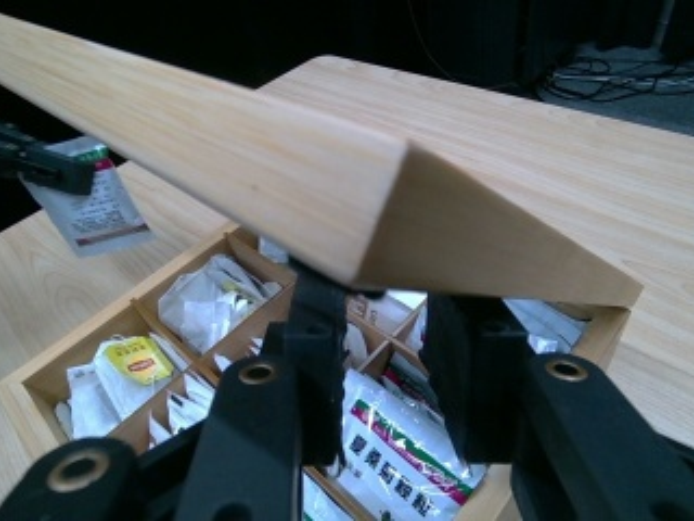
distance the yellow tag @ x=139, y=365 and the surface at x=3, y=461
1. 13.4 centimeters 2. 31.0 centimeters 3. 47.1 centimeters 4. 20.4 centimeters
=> 1
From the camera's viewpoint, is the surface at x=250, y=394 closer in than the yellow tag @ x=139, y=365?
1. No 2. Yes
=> 2
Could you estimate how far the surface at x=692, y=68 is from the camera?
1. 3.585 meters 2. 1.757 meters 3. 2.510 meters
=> 2
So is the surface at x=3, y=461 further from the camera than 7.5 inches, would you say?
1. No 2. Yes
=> 2
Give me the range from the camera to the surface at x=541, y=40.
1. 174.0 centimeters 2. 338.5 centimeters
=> 1
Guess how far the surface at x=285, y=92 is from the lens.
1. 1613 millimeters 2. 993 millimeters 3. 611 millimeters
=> 3
